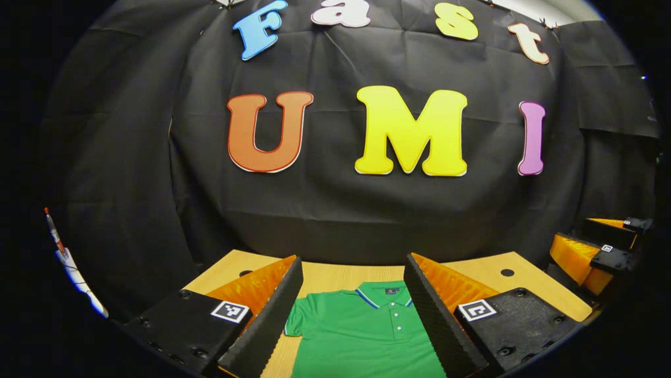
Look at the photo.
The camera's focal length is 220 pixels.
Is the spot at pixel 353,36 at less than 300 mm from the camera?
No.
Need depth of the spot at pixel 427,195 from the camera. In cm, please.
56.9 cm.
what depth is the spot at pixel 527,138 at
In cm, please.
45.7 cm.
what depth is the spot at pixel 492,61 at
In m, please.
0.466 m.
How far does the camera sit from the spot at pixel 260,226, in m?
0.663 m.
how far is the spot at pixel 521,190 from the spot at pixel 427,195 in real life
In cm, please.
36.9 cm.
